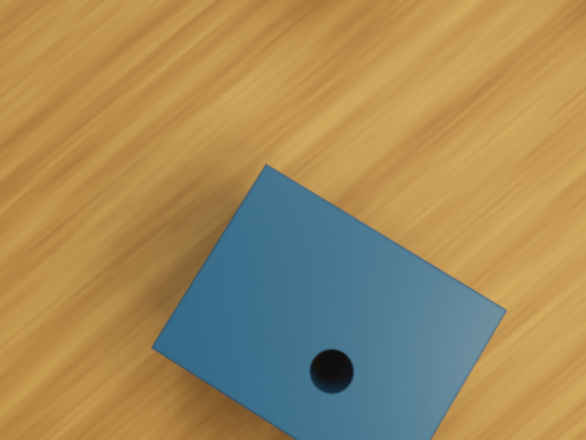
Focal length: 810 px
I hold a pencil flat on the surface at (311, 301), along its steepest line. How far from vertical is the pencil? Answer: 90 deg
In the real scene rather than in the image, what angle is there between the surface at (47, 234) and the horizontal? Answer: 0 deg
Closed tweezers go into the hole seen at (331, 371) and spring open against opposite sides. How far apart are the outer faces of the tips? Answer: 1.3 centimeters
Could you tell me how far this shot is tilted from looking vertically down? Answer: 6 deg
